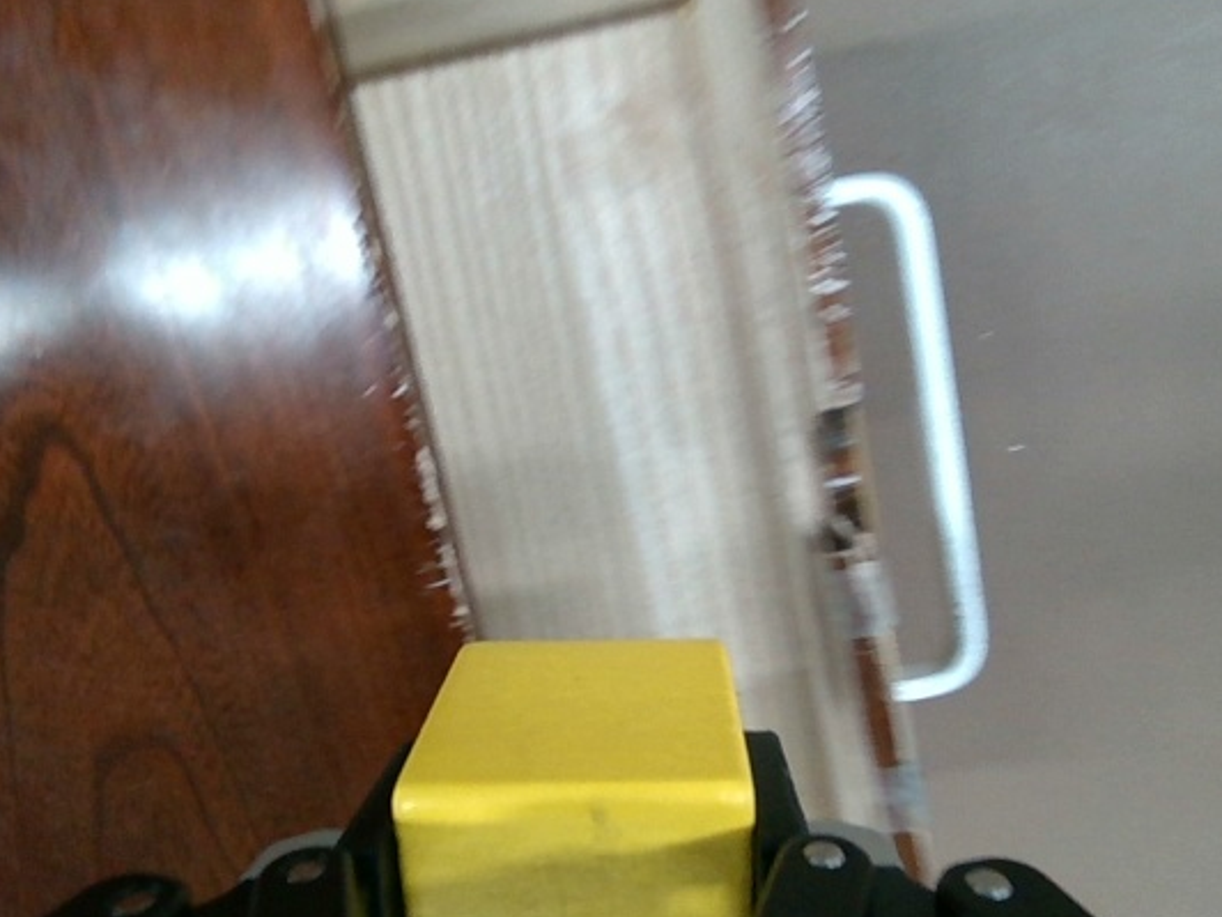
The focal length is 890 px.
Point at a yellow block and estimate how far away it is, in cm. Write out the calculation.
Position in the image: (573, 805)
Opposite edges: (396, 821), (752, 821)
Apparent size = 752 - 396 = 356 px
True size ~ 4.9 cm
Distance from the camera = focal length * true size / apparent size = 890 * 4.9 / 356 = 12.2 cm
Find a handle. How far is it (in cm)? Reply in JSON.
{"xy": [887, 196], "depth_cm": 26.0}
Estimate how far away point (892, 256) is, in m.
0.41
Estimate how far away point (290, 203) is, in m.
0.22
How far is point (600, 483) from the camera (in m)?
0.31
